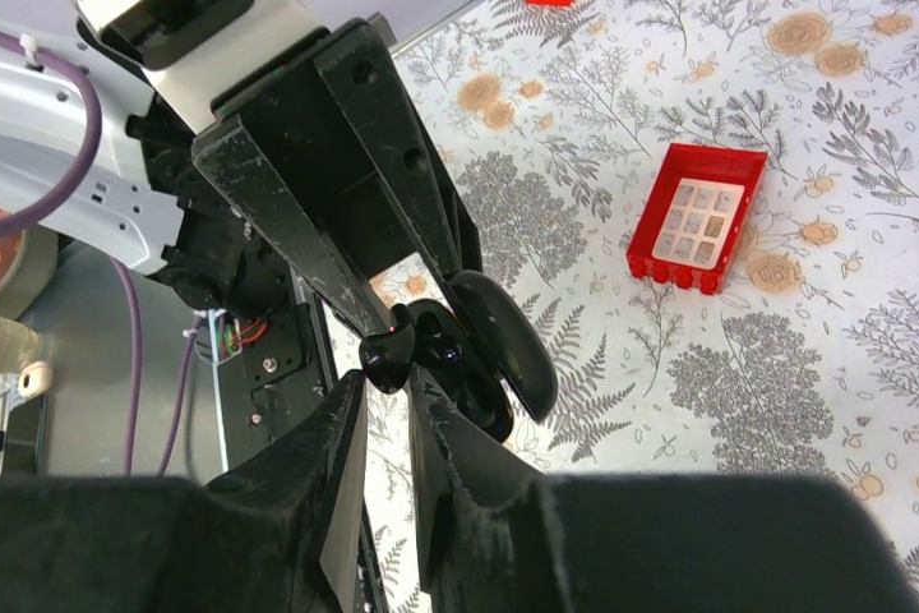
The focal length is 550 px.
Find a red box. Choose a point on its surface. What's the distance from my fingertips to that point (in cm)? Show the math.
Where the fingertips would meet: at (387, 380), depth ≈ 14.9 cm
Red box: at (684, 242), depth ≈ 41.0 cm
Forward = object depth - fingertip depth = 41.0 - 14.9 = 26.1 cm
Right of the fingertips ≈ 22.0 cm
Down from the fingertips ≈ -7.1 cm
Total distance = sqrt(forward^2 + right^2 + down^2) = sqrt(26.1^2 + 22.0^2 + (-7.1)^2) = 34.9 cm
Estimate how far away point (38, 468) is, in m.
0.68
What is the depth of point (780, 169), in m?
0.40
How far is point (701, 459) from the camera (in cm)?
35.9
